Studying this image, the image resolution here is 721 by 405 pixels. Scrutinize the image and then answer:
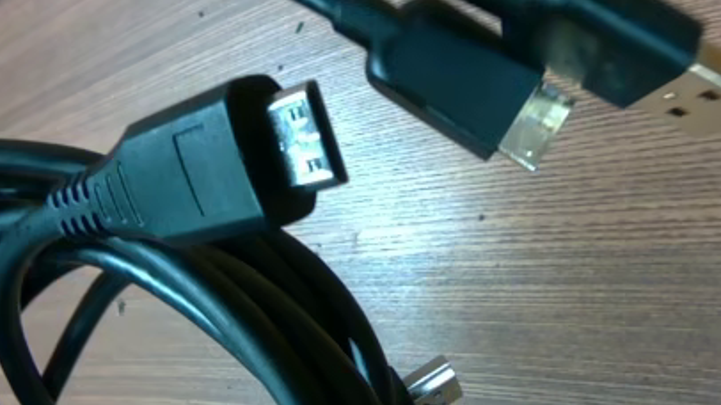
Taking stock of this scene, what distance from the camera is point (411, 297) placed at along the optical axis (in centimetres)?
27.4

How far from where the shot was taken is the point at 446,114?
0.260ft

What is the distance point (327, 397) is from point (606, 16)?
2.35 inches

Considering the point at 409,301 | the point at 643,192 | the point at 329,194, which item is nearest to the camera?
the point at 643,192

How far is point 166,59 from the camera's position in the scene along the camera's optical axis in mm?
386

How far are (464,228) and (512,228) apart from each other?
2.3 centimetres

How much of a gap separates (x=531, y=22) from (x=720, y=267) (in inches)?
6.98

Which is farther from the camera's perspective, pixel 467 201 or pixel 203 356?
pixel 203 356

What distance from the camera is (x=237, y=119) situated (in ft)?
0.245

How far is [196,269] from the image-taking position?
3.33 inches

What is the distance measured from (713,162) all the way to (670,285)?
48 millimetres

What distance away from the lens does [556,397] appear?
23.3 cm

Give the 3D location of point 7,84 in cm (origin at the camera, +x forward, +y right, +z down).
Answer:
(50.5, -29.8, -10.0)

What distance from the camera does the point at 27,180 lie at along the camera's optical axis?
10.4 cm

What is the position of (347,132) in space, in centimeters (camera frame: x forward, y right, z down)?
(30.0, -0.6, -3.6)

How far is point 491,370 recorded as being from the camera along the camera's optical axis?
250 millimetres

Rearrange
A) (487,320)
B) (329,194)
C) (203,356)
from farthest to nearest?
(203,356) → (329,194) → (487,320)

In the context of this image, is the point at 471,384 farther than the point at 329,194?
No

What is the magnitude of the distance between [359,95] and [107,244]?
219 mm

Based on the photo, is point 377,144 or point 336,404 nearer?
point 336,404

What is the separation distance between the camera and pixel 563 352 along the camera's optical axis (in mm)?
232

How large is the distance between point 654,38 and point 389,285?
0.226 m

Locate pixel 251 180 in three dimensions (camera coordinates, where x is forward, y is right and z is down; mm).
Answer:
(75, -14, -3)
